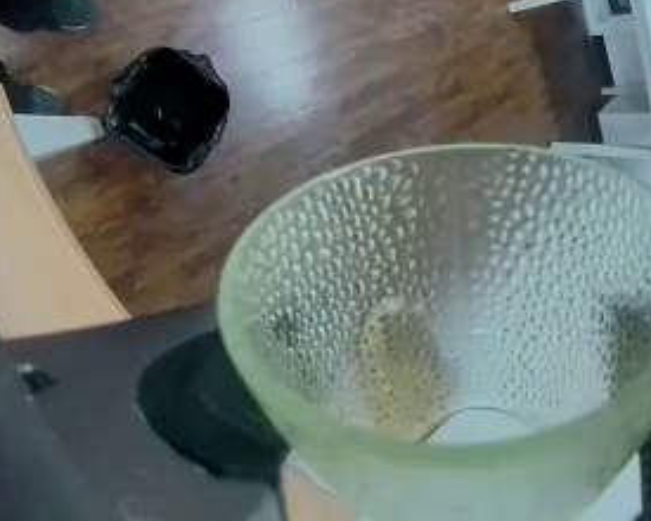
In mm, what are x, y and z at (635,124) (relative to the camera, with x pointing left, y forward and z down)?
(-1997, 1649, -753)

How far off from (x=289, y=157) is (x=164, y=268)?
0.532 meters

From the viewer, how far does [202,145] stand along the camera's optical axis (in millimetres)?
926

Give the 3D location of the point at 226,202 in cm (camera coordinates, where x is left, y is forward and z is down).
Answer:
(32.1, 121.7, -17.1)

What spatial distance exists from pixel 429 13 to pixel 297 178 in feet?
2.987

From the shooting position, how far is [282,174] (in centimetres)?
125.3

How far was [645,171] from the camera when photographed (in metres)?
1.544

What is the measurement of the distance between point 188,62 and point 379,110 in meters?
0.738

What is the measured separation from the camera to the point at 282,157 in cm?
123.7

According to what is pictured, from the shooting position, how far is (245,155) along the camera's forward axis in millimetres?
1189

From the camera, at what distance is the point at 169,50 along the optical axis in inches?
31.84

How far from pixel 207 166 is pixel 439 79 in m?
0.998

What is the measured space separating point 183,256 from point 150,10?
743mm

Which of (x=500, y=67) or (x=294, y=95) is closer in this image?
(x=294, y=95)

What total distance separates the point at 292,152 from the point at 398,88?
50.5 cm

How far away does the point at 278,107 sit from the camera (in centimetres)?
117.7

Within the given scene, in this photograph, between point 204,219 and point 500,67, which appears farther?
point 500,67

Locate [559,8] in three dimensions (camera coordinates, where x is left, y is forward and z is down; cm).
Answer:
(-142.8, 154.4, -154.7)

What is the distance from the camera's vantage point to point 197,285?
1264 millimetres

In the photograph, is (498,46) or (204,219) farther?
(498,46)

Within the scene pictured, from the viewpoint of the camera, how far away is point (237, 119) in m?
1.146
